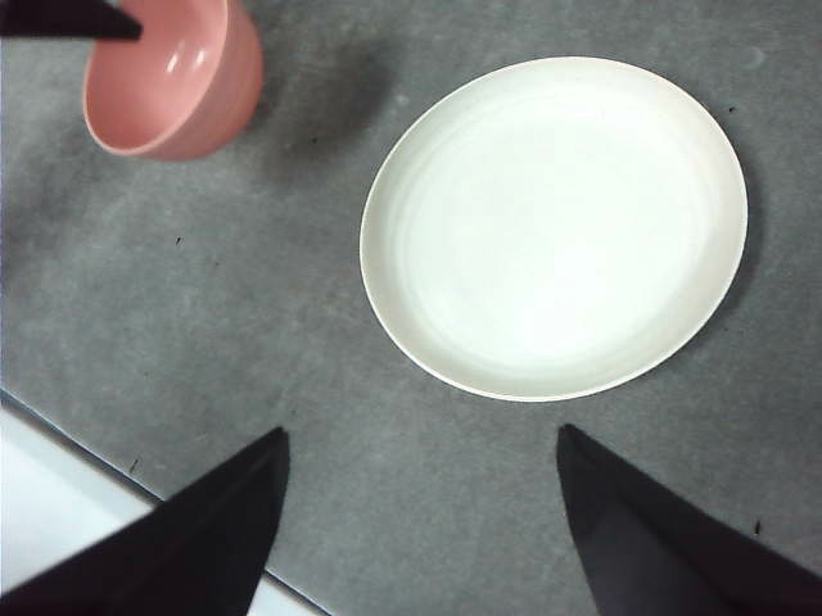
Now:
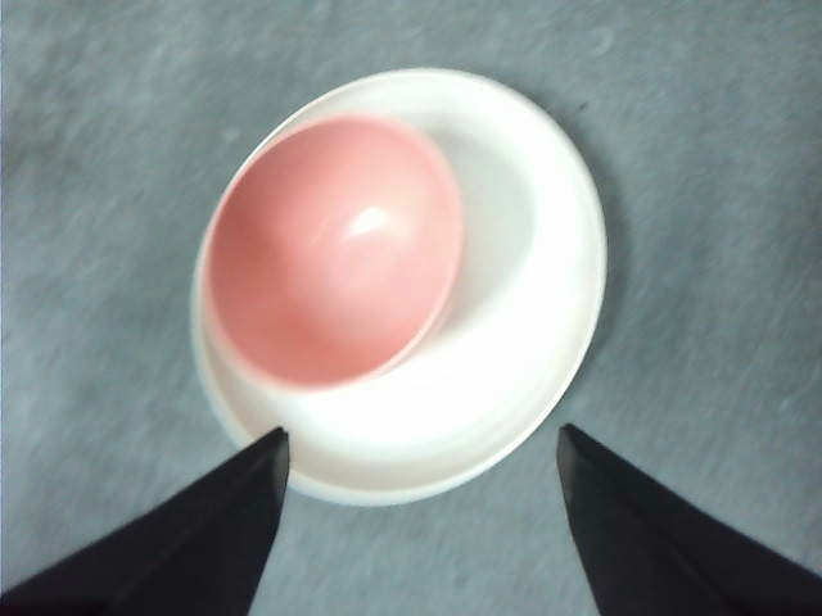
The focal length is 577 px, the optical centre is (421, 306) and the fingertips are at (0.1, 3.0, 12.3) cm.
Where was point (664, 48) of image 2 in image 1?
[814, 69]
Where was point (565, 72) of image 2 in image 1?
[718, 79]
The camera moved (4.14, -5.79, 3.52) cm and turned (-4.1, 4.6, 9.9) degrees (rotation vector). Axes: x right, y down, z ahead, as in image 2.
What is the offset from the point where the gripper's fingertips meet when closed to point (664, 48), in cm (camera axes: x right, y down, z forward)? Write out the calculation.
Same point in image 1: (814, 69)
Lens distortion: small
Without the rotation = (814, 69) rotated by (4.1, -4.6, -9.9) degrees = (714, -28)
Shift in y = -28 − 48 = -76 px
Pixels from centre = -28 − 306 = -334 px
Depth = (focal length × move down − pixels from centre × move ahead) ÷ shift = (577 × (-5.79) − (-334) × 3.52) ÷ (-76) = (-3340.83 − (-1175.68)) ÷ (-76) = -2165.15 ÷ (-76) = 28.5 cm
Right of the camera = (x − centre x) × depth ÷ focal length = (664 − 421) × 28.5 ÷ 577 = 12.0 cm
Down from the camera = (y − centre y) × depth ÷ focal length = (48 − 306) × 28.5 ÷ 577 = -12.7 cm
Offset = (right, down, depth) − fingertips = (12.0, -12.7, 28.5) − (0.1, 3.0, 12.3) = (11.9, -15.7, 16.2) cm
Between the fingers? no
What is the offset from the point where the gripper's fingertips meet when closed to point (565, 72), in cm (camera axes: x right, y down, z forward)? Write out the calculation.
Same point in image 1: (718, 79)
Lens distortion: small
Without the rotation = (718, 79) rotated by (4.1, -4.6, -9.9) degrees = (624, -5)
Shift in y = -5 − 72 = -77 px
Pixels from centre = -5 − 306 = -311 px
Depth = (focal length × move down − pixels from centre × move ahead) ÷ shift = (577 × (-5.79) − (-311) × 3.52) ÷ (-77) = (-3340.83 − (-1094.72)) ÷ (-77) = -2246.11 ÷ (-77) = 29.2 cm
Right of the camera = (x − centre x) × depth ÷ focal length = (565 − 421) × 29.2 ÷ 577 = 7.3 cm
Down from the camera = (y − centre y) × depth ÷ focal length = (72 − 306) × 29.2 ÷ 577 = -11.8 cm
Offset = (right, down, depth) − fingertips = (7.3, -11.8, 29.2) − (0.1, 3.0, 12.3) = (7.2, -14.8, 16.9) cm
Between the fingers? no
